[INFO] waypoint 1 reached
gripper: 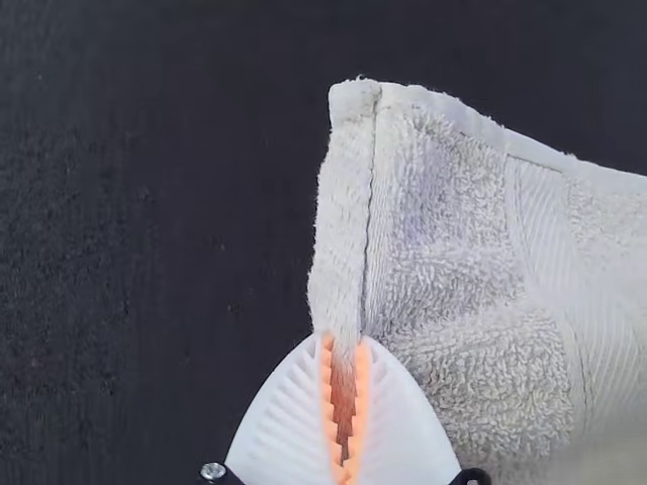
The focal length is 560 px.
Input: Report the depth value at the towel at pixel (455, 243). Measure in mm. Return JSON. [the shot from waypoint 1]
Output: {"result_mm": 149}
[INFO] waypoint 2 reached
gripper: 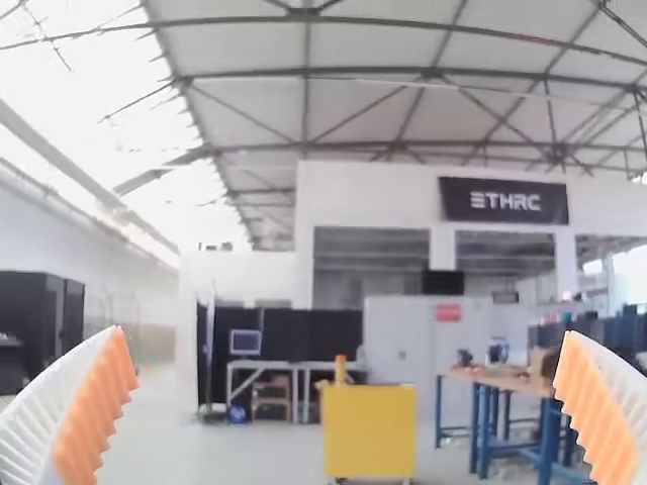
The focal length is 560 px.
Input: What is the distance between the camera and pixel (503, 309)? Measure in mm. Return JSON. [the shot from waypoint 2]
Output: {"result_mm": 6367}
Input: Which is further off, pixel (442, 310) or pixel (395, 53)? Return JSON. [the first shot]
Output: {"result": "pixel (395, 53)"}
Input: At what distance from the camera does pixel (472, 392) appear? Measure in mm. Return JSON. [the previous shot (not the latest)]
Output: {"result_mm": 139}
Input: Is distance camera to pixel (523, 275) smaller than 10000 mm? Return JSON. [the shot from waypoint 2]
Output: {"result": true}
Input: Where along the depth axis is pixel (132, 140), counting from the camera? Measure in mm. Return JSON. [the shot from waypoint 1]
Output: {"result_mm": 196}
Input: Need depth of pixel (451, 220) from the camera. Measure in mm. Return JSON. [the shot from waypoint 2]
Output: {"result_mm": 6331}
